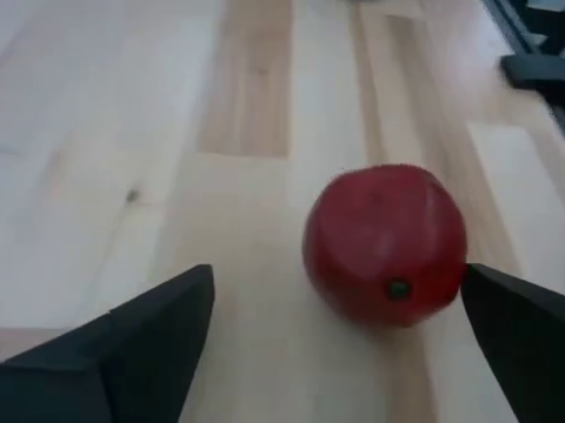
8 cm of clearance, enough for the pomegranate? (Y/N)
Y
